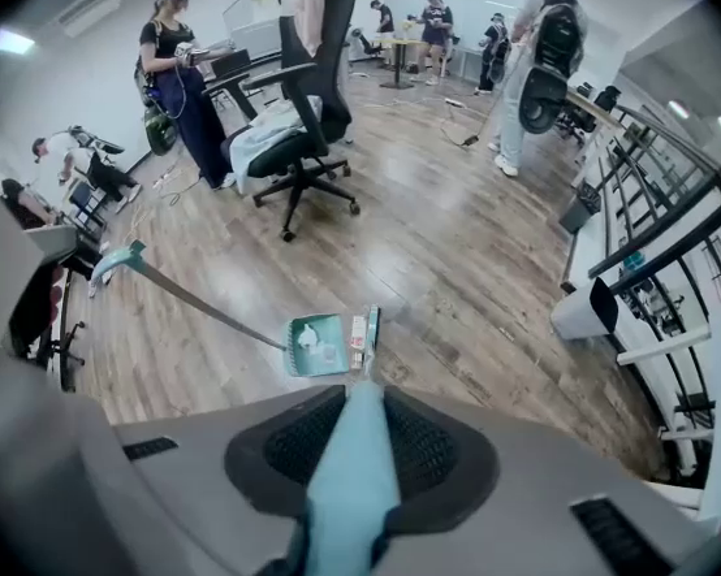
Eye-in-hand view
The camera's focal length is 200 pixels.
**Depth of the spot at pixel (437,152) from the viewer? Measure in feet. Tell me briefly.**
The spot at pixel (437,152) appears at a camera distance of 4.3 feet.

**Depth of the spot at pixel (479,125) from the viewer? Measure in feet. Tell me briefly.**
The spot at pixel (479,125) appears at a camera distance of 5.1 feet.

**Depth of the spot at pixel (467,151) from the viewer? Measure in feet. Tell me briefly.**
The spot at pixel (467,151) appears at a camera distance of 4.3 feet.

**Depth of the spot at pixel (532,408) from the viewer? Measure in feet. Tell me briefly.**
The spot at pixel (532,408) appears at a camera distance of 2.0 feet.

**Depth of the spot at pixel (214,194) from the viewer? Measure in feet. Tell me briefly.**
The spot at pixel (214,194) appears at a camera distance of 4.2 feet.

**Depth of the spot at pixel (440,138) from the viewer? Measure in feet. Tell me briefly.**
The spot at pixel (440,138) appears at a camera distance of 4.6 feet.

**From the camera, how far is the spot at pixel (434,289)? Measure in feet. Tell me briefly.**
The camera is separated from the spot at pixel (434,289) by 2.8 feet.

